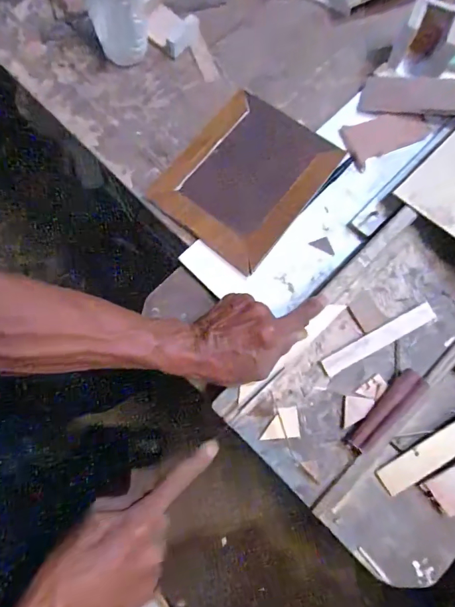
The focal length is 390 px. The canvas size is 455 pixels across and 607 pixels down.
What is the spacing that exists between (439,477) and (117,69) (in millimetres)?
607

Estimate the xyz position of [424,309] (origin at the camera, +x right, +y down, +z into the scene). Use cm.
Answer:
(21.7, 0.7, 42.9)

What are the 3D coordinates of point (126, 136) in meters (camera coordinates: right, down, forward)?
(-0.125, -0.206, 0.482)

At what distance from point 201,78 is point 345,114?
0.192 metres

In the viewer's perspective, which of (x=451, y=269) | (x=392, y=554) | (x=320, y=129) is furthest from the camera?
(x=320, y=129)

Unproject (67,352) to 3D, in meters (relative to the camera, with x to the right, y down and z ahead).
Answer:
(-0.118, 0.036, 0.289)

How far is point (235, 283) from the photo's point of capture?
448 mm

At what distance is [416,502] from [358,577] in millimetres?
868

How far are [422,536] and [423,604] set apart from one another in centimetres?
83.8

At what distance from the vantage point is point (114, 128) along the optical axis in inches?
18.98

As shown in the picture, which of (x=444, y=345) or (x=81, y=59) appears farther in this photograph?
(x=81, y=59)

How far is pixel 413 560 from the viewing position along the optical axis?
15.64 inches

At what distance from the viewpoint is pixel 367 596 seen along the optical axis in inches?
40.82

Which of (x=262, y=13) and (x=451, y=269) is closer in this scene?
(x=451, y=269)

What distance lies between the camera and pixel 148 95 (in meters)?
0.495

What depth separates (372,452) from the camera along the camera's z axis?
395 mm

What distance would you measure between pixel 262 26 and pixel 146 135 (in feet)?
0.755

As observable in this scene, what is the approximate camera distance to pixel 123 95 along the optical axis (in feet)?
1.607

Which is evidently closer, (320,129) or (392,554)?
(392,554)

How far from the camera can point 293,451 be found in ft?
1.320

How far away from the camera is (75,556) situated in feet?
0.949

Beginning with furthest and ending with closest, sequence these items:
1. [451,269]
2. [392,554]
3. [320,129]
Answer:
[320,129]
[451,269]
[392,554]

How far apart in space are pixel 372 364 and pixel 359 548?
0.185 meters
